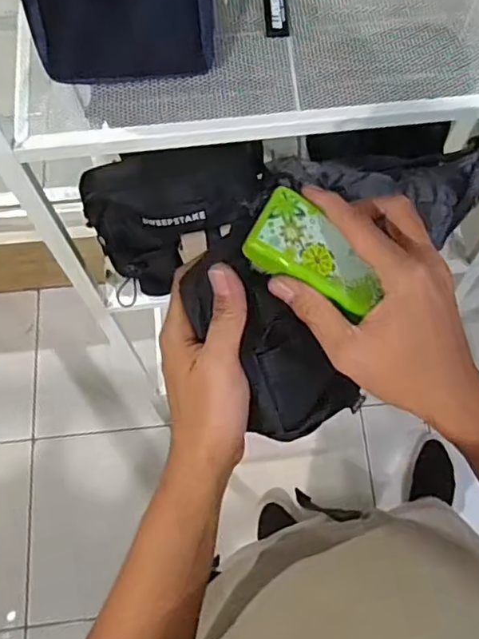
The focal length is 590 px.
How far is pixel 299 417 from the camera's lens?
16.19 inches

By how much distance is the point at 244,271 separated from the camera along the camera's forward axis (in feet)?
1.24

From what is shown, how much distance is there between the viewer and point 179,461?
380 mm

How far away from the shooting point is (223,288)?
1.191 feet

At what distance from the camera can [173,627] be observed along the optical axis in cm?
38.2

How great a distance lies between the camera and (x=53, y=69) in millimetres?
531

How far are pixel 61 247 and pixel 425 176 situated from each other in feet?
1.56

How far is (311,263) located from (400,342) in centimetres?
7.0

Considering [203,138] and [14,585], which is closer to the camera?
[203,138]

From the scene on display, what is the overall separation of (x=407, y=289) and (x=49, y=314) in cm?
133.8

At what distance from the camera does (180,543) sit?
0.38 m

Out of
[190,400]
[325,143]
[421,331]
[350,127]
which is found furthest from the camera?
[325,143]

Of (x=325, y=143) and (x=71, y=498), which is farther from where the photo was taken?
(x=71, y=498)

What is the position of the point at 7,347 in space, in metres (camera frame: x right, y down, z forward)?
(-0.576, 0.065, 1.521)

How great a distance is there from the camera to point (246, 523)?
136.2 cm

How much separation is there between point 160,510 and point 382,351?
170 millimetres

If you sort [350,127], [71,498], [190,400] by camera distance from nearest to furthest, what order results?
[190,400]
[350,127]
[71,498]

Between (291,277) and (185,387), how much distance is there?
0.10m

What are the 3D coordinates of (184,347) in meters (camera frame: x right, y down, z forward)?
(-0.035, 0.017, 0.390)

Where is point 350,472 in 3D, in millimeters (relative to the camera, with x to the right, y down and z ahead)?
(270, 360, 1411)

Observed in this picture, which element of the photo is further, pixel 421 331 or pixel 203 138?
pixel 203 138

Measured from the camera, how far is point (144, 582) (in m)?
0.37

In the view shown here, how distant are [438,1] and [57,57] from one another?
0.49 metres
